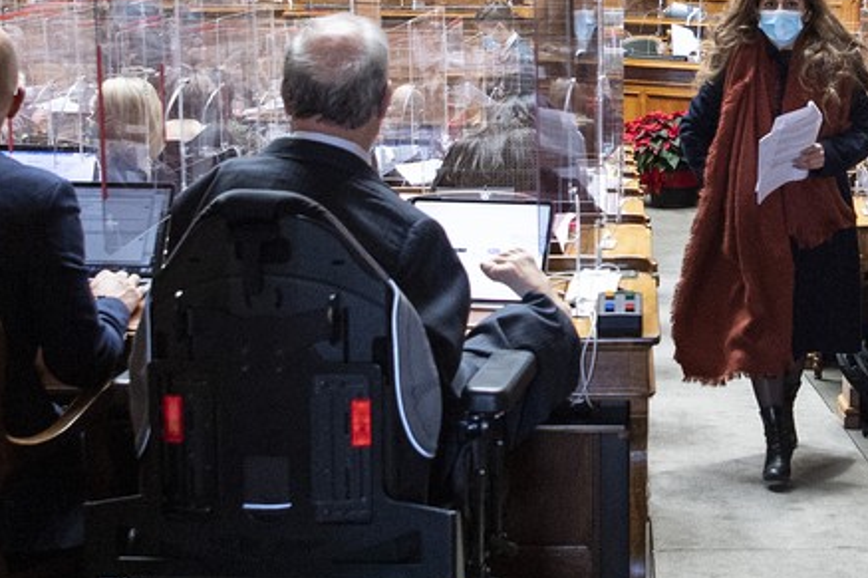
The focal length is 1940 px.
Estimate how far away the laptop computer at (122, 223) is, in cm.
453.1
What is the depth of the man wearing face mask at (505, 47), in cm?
579.9
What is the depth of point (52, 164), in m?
5.008
